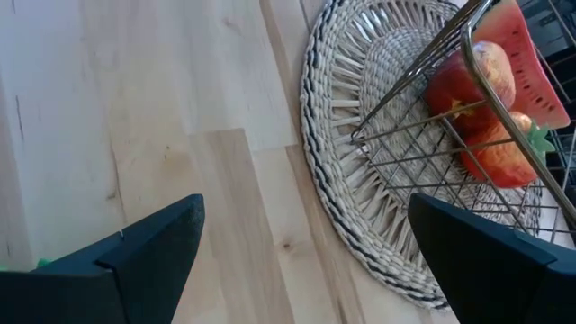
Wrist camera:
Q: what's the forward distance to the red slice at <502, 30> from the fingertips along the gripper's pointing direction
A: 216 mm or so.
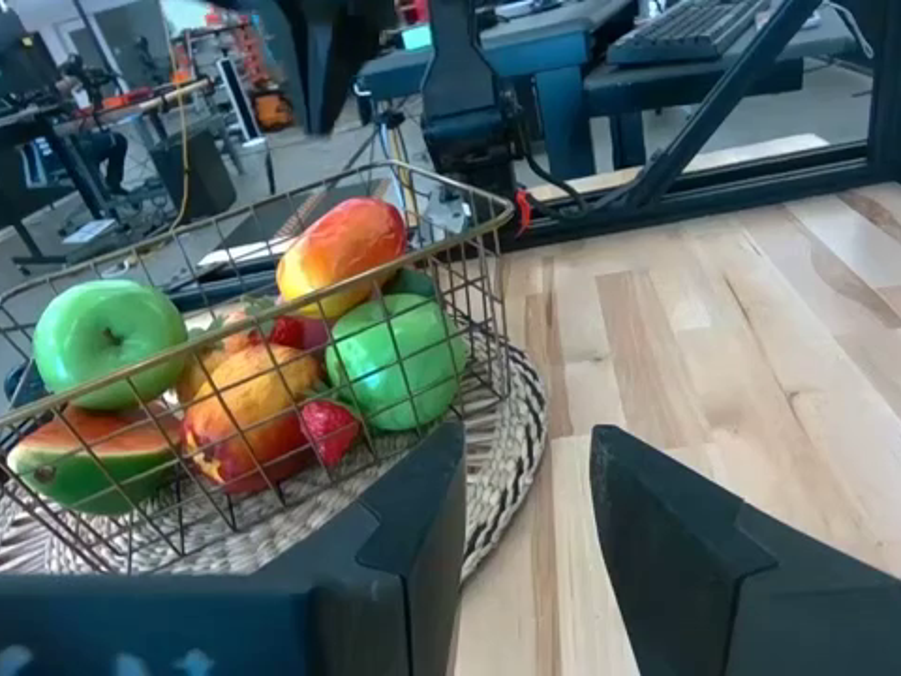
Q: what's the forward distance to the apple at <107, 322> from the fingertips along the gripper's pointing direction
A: 232 mm or so.
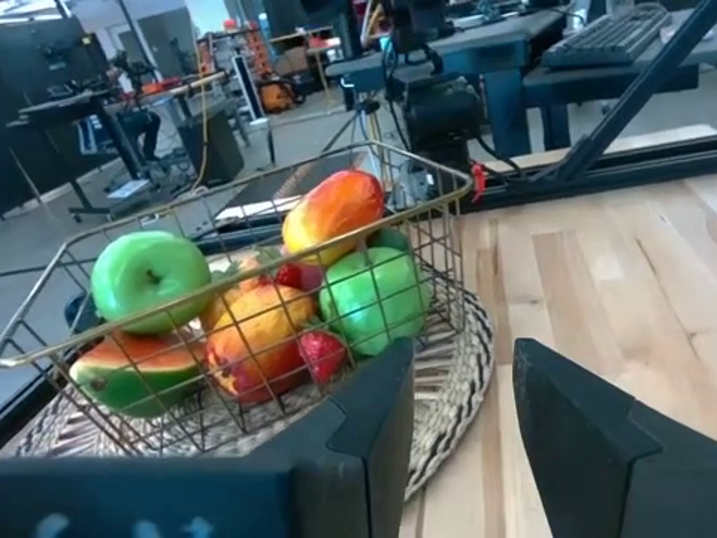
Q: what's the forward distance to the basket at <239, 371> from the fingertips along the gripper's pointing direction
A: 188 mm or so.
